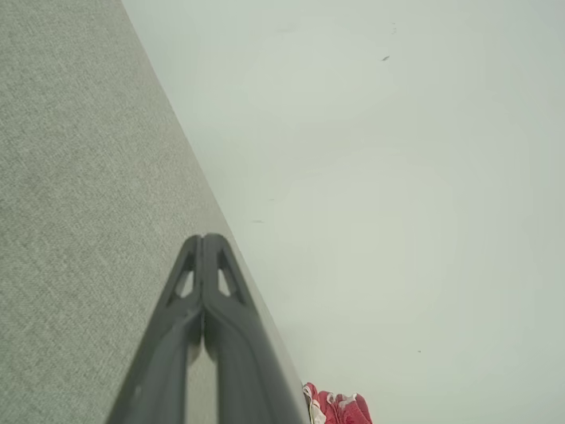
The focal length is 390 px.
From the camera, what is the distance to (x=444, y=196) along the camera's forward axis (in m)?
0.681

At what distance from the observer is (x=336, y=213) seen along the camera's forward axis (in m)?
0.682

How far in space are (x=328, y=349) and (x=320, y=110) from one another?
0.486 meters

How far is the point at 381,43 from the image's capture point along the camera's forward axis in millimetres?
575

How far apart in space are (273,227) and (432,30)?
36.1cm

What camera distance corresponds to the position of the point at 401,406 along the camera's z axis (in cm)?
89.9

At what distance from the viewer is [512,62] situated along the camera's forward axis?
1.966ft

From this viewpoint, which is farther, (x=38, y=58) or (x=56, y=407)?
(x=38, y=58)

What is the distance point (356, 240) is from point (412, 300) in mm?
172

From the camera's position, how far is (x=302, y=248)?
2.328 ft

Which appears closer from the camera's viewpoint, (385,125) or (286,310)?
(385,125)

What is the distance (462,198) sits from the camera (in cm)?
68.4

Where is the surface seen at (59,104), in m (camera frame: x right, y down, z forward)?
(-0.143, -0.071, 0.230)

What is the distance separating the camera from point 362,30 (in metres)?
0.565

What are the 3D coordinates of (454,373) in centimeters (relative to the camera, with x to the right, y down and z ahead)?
(35.1, 33.4, 85.3)

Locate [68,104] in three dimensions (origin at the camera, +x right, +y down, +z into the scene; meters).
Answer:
(-0.143, -0.075, 0.242)

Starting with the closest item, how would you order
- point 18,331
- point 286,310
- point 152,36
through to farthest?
point 18,331 < point 152,36 < point 286,310

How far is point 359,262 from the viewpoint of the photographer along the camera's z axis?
2.392 ft

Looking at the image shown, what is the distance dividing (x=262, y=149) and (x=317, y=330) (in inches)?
15.41

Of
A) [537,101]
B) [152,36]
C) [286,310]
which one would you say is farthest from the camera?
[286,310]

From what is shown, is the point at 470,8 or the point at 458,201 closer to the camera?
the point at 470,8

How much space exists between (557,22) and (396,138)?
0.754 ft

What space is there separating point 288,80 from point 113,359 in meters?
0.478
